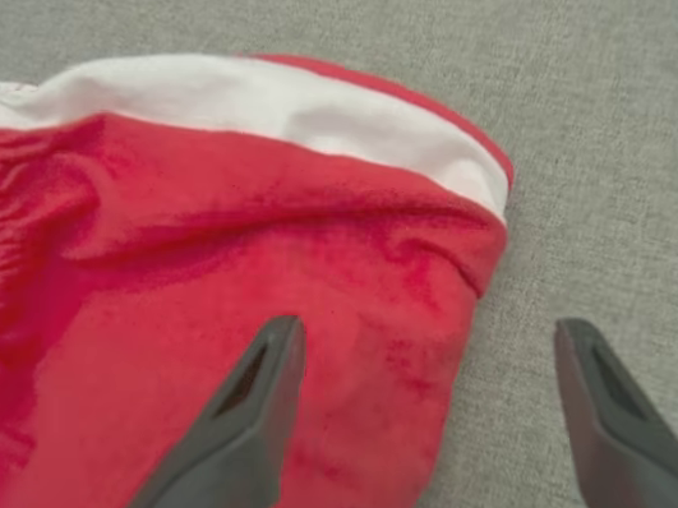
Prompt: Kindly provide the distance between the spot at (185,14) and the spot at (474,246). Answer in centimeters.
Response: 15.7 centimeters

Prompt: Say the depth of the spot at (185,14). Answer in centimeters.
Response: 23.9 centimeters

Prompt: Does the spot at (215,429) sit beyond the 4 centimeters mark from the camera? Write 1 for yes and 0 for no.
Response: 1

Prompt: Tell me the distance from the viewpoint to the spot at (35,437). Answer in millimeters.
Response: 127 millimeters

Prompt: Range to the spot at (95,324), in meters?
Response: 0.137 meters

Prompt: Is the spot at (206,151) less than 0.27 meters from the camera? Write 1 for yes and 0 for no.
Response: 1

